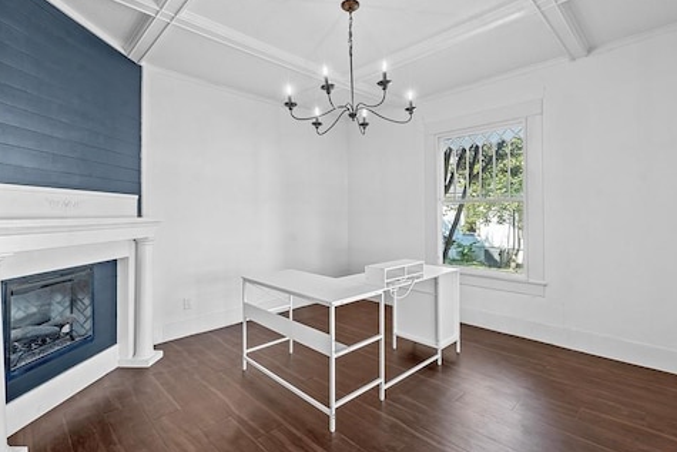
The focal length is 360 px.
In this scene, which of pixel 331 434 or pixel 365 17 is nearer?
pixel 331 434

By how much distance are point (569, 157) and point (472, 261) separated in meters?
1.44

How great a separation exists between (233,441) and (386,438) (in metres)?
0.86

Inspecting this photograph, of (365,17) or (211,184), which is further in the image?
(211,184)

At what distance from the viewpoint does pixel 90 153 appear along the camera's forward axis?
2708 mm

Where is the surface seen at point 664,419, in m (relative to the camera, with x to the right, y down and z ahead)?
(1.98, 1.17, 2.23)

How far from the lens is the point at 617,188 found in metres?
3.03

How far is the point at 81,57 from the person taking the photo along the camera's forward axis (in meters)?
2.59

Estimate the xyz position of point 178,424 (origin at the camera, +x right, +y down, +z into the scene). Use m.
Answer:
(-0.97, 1.20, 2.21)

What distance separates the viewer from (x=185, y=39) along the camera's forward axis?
2.84 metres

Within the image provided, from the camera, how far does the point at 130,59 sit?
10.2ft

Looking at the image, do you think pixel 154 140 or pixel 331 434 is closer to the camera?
pixel 331 434

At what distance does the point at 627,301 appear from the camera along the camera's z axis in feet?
9.93

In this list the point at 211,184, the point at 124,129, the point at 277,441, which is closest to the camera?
the point at 277,441

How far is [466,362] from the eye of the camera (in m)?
3.05

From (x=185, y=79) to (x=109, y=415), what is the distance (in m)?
2.98

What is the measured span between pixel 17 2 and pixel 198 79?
166cm

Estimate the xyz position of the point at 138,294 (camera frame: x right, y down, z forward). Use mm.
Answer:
(-1684, 572, 3038)

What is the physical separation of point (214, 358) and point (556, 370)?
2.82 m

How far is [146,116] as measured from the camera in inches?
130

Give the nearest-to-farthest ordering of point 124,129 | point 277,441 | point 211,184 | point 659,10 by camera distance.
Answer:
point 277,441
point 659,10
point 124,129
point 211,184

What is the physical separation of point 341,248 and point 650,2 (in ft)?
13.2

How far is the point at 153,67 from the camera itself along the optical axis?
11.0ft
